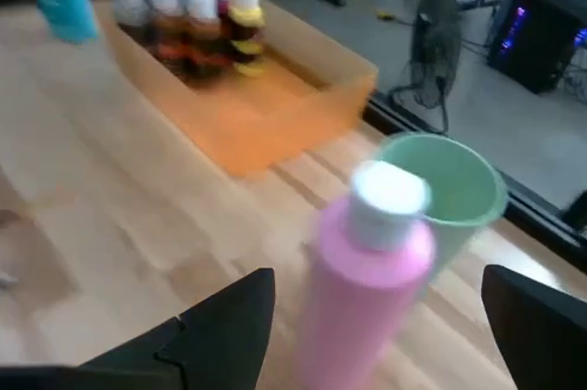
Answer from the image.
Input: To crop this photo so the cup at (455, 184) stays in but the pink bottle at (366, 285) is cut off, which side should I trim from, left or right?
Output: left
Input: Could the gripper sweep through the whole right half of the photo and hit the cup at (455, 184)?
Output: yes
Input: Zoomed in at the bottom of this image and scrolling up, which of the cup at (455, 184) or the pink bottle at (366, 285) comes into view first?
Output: the pink bottle
